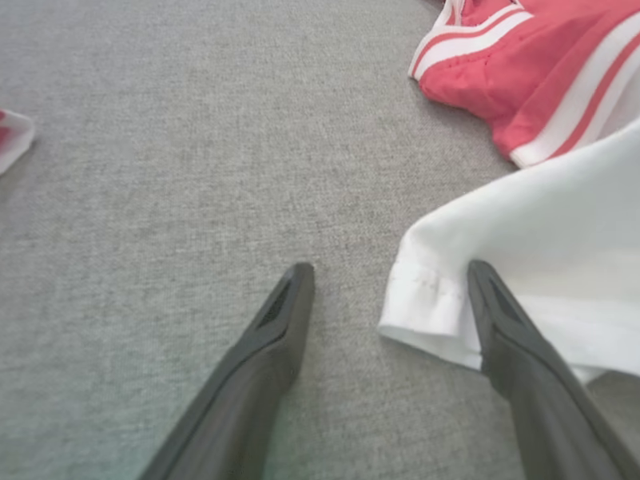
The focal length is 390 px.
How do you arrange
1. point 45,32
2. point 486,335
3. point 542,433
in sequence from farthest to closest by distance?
point 45,32 → point 486,335 → point 542,433

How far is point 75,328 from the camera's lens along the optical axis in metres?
0.098

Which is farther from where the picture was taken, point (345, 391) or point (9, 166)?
point (9, 166)

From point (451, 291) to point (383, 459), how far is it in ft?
0.136

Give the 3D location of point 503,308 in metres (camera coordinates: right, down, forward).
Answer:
(0.040, 0.015, 0.081)

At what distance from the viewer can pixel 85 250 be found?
11.1cm

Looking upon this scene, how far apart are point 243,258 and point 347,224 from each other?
3.1 centimetres

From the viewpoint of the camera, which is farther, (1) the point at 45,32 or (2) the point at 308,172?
(1) the point at 45,32

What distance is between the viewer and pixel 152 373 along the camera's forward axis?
91 mm

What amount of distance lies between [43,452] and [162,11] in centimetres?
20.2

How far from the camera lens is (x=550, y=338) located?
0.089 m

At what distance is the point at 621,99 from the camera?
92 millimetres

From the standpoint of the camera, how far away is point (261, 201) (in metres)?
0.121

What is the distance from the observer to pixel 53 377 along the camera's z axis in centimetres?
9.1

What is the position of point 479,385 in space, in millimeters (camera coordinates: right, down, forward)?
(38, 35, 88)

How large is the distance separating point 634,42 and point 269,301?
0.374 ft

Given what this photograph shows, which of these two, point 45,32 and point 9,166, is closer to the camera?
point 9,166

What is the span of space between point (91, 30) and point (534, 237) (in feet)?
0.682

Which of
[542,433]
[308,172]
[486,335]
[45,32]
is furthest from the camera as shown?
[45,32]

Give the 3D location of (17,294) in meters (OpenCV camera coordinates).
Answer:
(-0.071, 0.013, 0.103)

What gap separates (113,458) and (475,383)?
78mm

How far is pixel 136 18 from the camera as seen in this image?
20.2cm

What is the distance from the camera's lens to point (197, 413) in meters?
0.067
